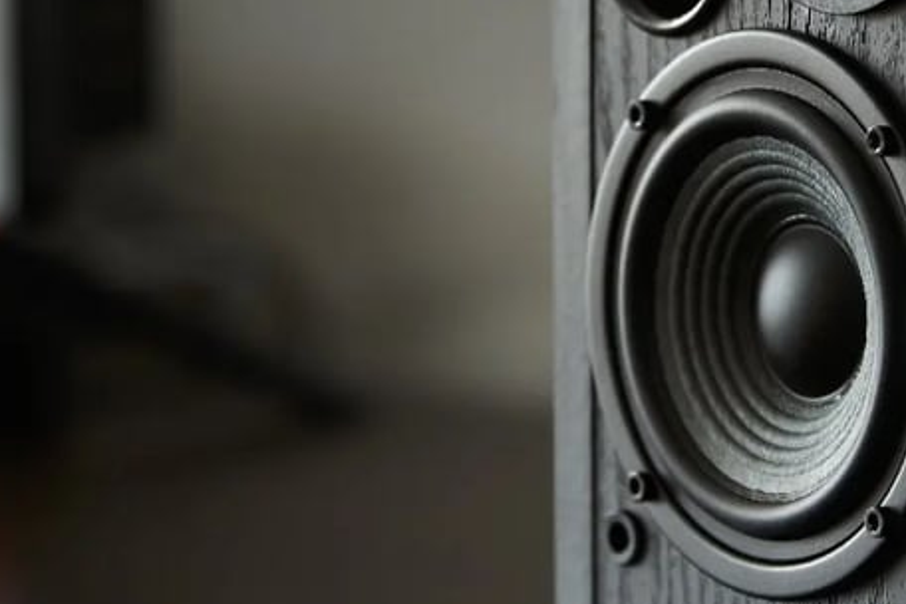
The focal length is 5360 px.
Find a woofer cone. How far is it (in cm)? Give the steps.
Position in the image: (748, 297)
Edge pixels: (742, 32), (793, 593)
Size in pixels = sqrt((793 - 742)^2 + (593 - 32)^2) = 563 px
Actual size: about 11.5 cm
Depth = focal length * actual size / size in pixels = 5360 * 11.5 / 563 = 109.5 cm
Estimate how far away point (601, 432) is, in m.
1.130
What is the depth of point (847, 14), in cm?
107.0
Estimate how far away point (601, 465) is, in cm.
113.1
